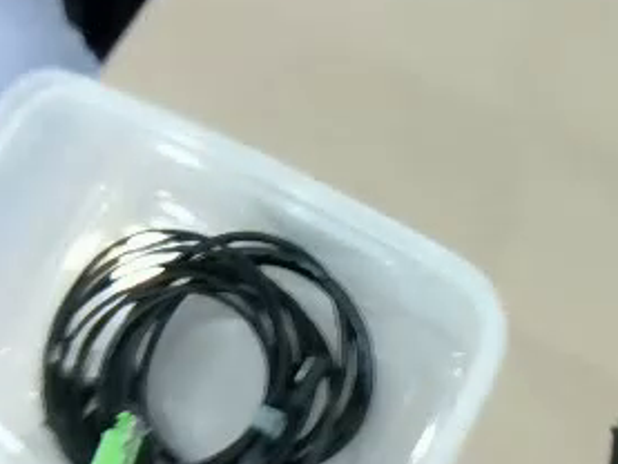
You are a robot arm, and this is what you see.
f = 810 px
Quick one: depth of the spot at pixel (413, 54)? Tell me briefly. Roughly 0.532 metres.
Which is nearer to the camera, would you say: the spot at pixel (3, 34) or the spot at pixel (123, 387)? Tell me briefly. The spot at pixel (123, 387), by the look of it.
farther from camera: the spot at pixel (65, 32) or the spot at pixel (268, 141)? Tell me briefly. The spot at pixel (65, 32) lies farther out.
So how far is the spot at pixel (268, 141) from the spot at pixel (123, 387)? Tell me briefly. My estimate is 0.188 metres.
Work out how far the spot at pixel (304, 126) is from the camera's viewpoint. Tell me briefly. Maybe 0.537 metres.
